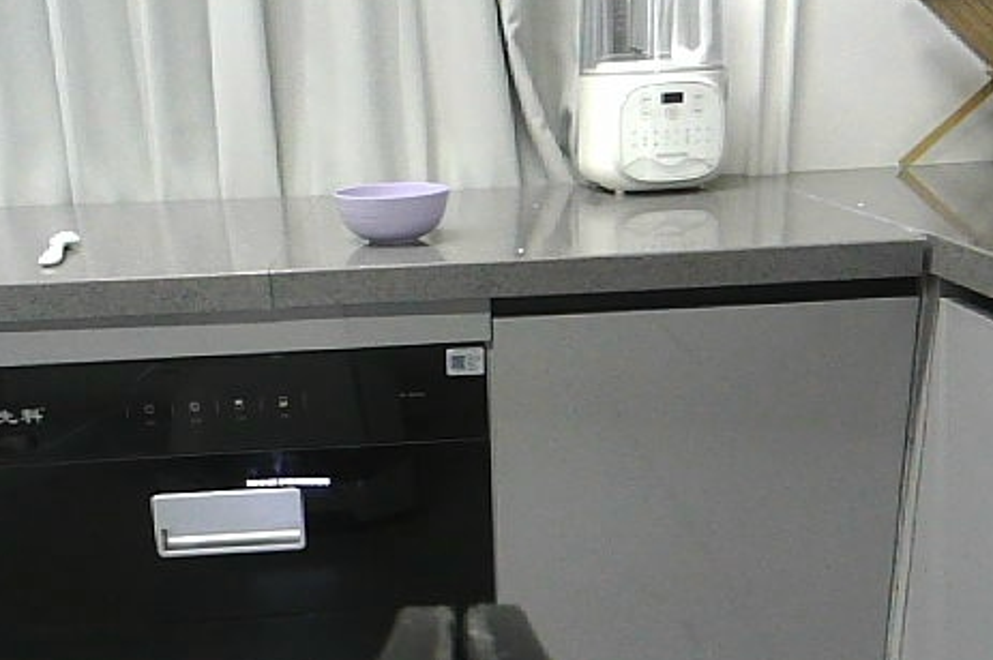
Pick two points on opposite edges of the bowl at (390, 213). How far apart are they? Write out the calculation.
Physical size ≈ 11.4 cm
Opposite edges: (339, 213), (442, 213)
Size in the image = 442 − 339 = 103 px
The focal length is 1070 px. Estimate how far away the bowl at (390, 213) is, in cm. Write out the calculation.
Depth = focal length × physical size ÷ size in the image = 1070 × 11.4 ÷ 103 = 118.4 cm
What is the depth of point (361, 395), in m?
1.158
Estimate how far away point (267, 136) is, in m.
1.664
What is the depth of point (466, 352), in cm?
114.7
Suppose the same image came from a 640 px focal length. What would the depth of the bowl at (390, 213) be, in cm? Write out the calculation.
Depth = focal length × physical size ÷ size in the image = 640 × 11.4 ÷ 103 = 70.8 cm
